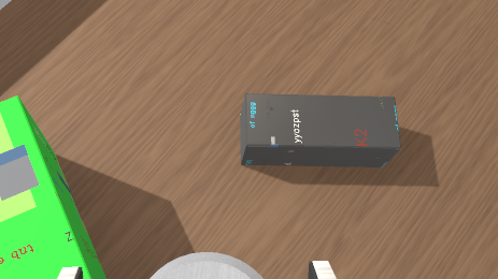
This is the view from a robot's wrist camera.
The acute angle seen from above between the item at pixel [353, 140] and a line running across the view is 1 deg.
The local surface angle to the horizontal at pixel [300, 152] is 90 deg.
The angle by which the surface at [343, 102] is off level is 1 deg.
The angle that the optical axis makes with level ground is 67 deg.
